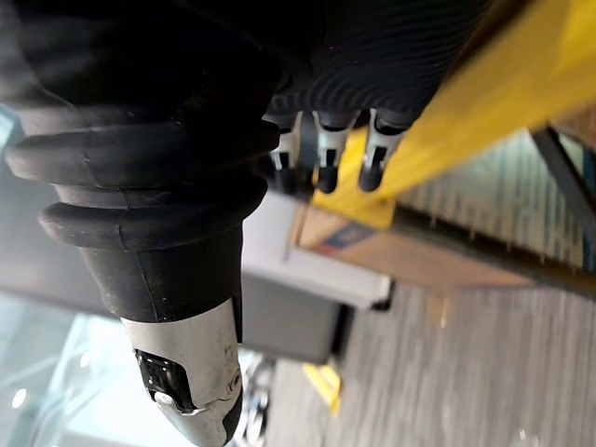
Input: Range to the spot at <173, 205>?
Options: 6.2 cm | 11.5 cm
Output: 6.2 cm
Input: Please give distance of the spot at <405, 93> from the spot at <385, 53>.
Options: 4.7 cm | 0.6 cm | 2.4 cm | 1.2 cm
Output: 2.4 cm
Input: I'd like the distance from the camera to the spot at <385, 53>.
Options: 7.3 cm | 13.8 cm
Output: 7.3 cm
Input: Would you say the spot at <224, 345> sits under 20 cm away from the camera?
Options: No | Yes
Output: Yes
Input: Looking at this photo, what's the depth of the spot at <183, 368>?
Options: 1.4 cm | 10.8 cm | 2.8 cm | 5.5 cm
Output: 10.8 cm
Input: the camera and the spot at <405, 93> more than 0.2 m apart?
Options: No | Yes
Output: No
